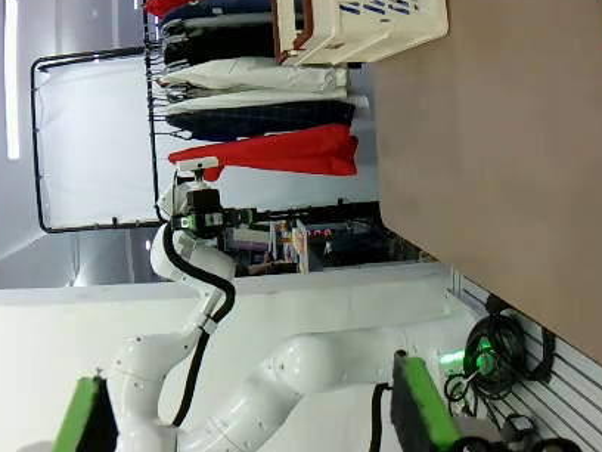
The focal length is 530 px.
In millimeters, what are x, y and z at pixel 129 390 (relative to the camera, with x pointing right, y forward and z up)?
(-308, 898, -301)

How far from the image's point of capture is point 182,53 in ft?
6.37

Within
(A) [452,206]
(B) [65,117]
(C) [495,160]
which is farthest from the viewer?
(B) [65,117]

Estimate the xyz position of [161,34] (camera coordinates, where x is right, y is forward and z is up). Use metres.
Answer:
(-0.548, 1.971, 0.762)

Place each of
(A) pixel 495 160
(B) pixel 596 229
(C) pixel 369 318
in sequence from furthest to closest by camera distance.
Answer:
(C) pixel 369 318 > (A) pixel 495 160 > (B) pixel 596 229

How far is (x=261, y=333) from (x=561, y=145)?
172.2cm

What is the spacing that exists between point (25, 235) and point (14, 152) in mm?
574

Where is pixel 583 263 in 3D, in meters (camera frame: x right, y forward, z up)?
(0.274, 0.464, -0.037)

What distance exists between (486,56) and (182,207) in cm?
59.8

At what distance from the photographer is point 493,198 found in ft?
2.10

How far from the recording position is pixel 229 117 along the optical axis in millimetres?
1996

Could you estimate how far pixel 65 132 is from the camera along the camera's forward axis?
8.849ft

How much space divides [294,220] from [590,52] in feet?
9.15

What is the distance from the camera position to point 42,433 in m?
1.91

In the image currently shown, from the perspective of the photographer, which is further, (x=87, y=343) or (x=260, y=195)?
(x=260, y=195)

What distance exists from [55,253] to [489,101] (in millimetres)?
3894

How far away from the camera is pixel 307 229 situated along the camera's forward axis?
135.78 inches

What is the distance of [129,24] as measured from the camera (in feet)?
21.35

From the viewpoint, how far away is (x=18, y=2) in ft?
10.69

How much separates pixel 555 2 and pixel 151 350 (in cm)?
84.7

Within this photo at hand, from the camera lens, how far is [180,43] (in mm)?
1932

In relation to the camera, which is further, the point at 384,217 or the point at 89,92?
the point at 89,92

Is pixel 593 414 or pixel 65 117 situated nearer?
pixel 593 414
